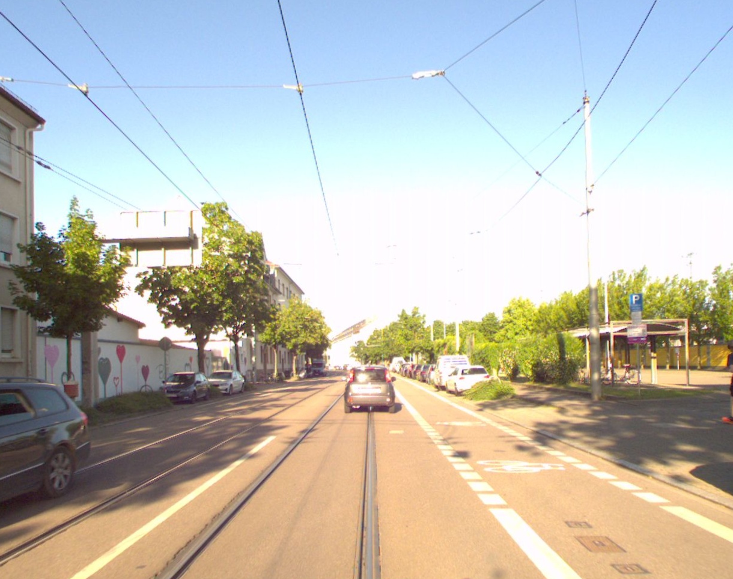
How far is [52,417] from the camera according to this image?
697 cm

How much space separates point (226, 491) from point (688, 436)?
856 cm

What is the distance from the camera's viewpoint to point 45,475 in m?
6.60

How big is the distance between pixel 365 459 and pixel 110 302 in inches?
473

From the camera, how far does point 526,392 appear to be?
2511 cm

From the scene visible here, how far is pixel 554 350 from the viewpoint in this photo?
2643 cm

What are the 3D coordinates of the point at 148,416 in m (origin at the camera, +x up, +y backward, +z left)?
(-4.59, -20.77, 7.96)

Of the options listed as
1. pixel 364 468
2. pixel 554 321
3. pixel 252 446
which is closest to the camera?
pixel 364 468

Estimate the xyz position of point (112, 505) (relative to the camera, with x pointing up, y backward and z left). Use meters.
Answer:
(-2.45, -6.41, 2.92)

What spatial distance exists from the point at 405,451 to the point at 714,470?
464cm

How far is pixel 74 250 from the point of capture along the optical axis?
16.7m

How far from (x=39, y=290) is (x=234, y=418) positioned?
7.36 meters

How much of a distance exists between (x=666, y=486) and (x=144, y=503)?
6.31m

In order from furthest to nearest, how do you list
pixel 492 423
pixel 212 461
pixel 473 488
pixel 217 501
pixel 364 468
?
pixel 492 423
pixel 212 461
pixel 364 468
pixel 473 488
pixel 217 501

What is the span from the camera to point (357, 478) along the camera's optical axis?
24.6 ft

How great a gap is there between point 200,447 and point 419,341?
180ft

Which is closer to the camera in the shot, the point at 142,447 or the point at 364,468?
the point at 364,468

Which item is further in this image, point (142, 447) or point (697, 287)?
point (697, 287)

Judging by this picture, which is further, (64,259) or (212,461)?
(64,259)

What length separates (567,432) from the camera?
1246cm

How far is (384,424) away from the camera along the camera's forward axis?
14.2 m

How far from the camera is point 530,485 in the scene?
719 centimetres

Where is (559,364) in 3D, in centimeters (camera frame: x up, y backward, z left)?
(-343, -2647, -876)
